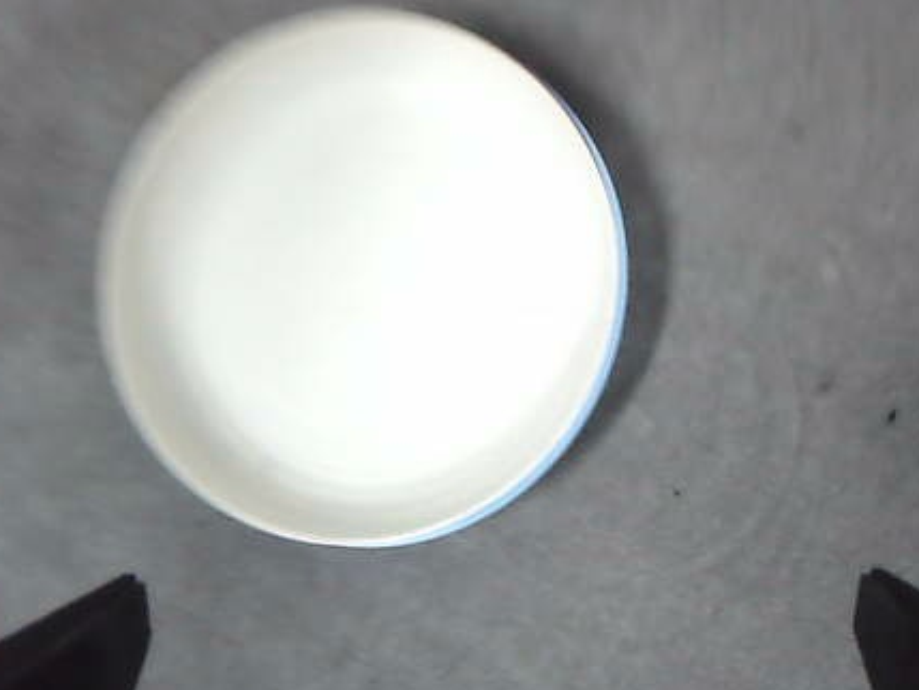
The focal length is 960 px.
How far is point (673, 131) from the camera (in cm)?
37.1
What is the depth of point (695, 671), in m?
0.343
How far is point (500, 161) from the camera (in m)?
0.371
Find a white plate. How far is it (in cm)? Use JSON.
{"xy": [360, 275], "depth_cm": 38.9}
